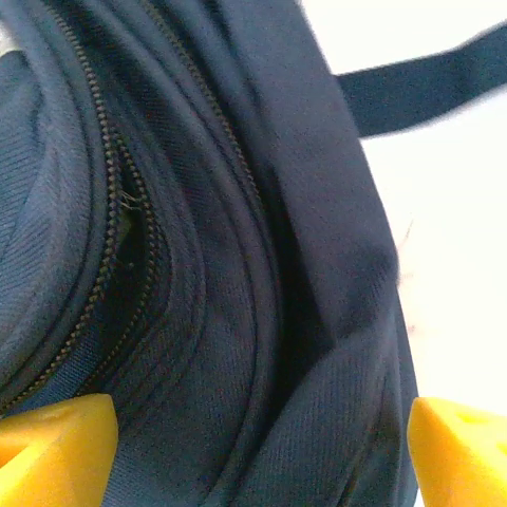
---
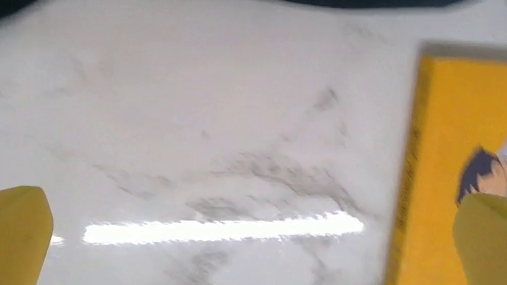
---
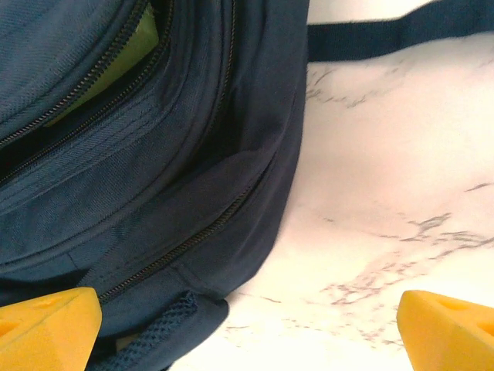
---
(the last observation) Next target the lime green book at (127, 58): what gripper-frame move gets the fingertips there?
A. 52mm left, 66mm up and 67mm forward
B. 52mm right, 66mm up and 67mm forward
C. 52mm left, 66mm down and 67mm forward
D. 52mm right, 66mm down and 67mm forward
A
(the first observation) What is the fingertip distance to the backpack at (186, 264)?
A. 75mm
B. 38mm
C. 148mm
B
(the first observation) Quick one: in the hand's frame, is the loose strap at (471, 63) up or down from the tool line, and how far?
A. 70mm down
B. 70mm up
B
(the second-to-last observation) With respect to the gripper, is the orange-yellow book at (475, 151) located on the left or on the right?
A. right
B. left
A
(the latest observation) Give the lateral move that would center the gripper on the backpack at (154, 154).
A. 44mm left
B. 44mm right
A
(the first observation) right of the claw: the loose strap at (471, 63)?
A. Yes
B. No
A
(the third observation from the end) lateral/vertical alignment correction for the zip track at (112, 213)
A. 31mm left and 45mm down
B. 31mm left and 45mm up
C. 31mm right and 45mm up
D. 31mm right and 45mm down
B
